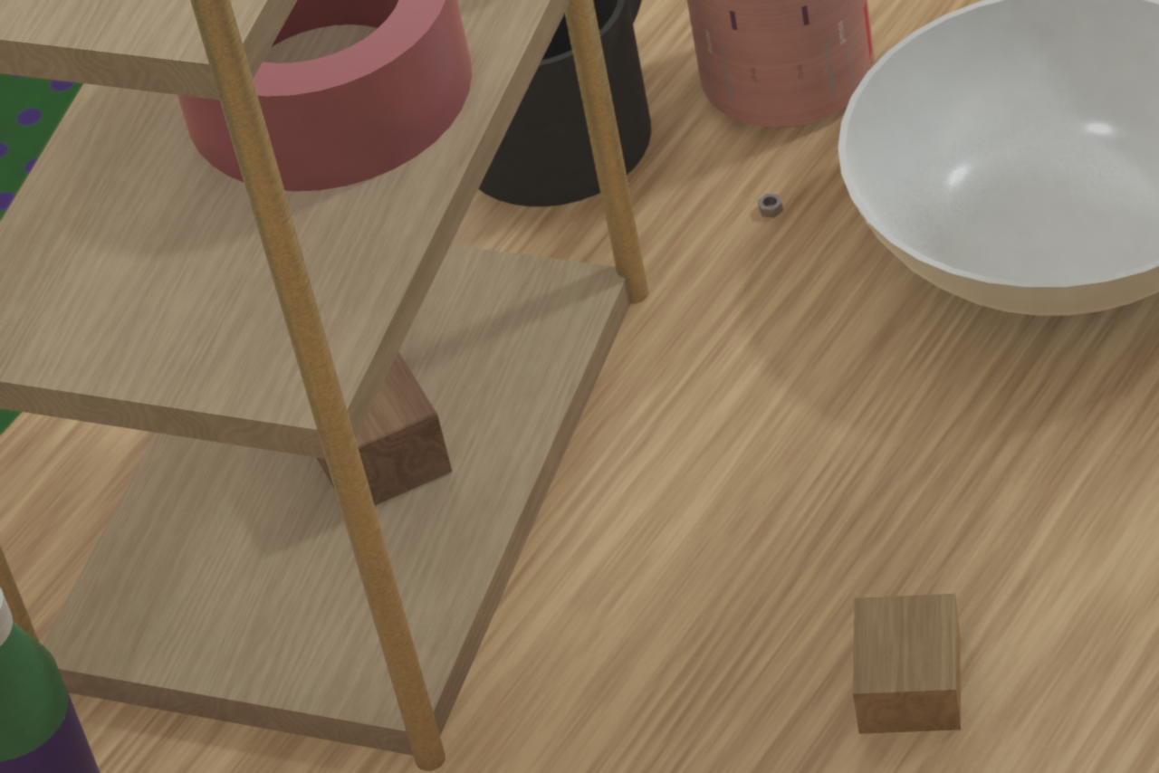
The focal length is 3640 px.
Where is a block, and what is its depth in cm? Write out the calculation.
Position in the image: (906, 663)
Edge pixels: (904, 596), (908, 731)
Span in the image = √((908 − 904)² + (731 − 596)²) = 135 px
Actual span ≈ 5.3 cm
Depth = focal length × actual span ÷ span in the image = 3640 × 5.3 ÷ 135 = 142.9 cm
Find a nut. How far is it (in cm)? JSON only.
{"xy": [770, 201], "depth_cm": 158.6}
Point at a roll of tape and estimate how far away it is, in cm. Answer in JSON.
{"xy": [351, 94], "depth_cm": 132.9}
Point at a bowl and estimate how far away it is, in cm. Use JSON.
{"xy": [1017, 153], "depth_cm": 157.9}
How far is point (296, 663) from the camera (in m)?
1.43
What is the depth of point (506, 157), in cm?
159.1
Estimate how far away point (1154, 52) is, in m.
1.56
